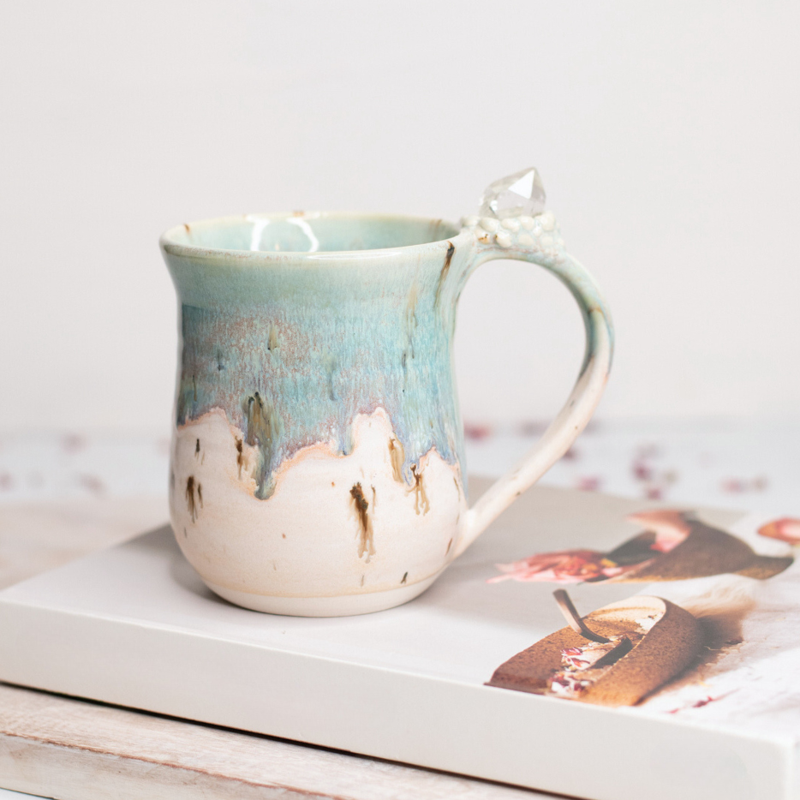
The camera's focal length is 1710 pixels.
How far into the scene is the mug rim near (x=186, y=248), counting from the camera?
Options: 10.1cm | 46.8cm | 4.7cm | 21.7cm
46.8cm
Estimate the camera's range to the ceramic mug near (x=342, y=402).
Options: 10.9cm | 22.6cm | 47.0cm
47.0cm
Say how far the point at (x=286, y=472) is from the ceramic mug near (x=342, y=402).
Options: 2.5cm | 1.3cm
2.5cm
Would you say the clear quartz crystal near (x=514, y=196) sits under 30cm away from the camera?
Options: No | Yes
No
The mug handle near (x=593, y=362) — depth?
Options: 12.7cm | 25.1cm | 49.7cm | 98.4cm
49.7cm
Along the viewing direction, how far away is the point at (x=552, y=639)?
Options: 87.0cm | 307.5cm | 163.6cm | 46.3cm
46.3cm
How far does the camera sit from the point at (x=251, y=574)?
Options: 160.2cm | 47.4cm | 25.8cm | 87.2cm
47.4cm
